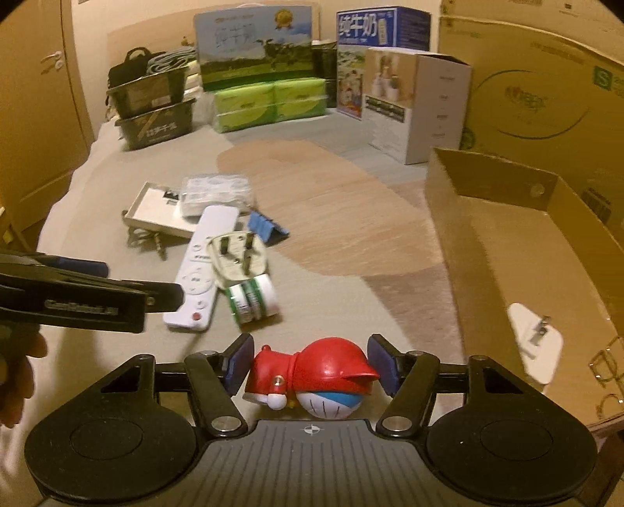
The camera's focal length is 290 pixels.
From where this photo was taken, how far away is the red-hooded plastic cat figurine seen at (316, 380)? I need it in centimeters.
About 11 centimeters.
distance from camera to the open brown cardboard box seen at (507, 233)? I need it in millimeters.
It's roughly 290 millimeters from the lens.
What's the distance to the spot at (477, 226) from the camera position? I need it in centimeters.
Roughly 30 centimeters from the viewpoint.
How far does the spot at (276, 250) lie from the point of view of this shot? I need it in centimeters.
Close to 27 centimeters.
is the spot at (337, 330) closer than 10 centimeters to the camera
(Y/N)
N
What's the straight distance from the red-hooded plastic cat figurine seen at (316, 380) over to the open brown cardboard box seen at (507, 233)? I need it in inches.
12 inches
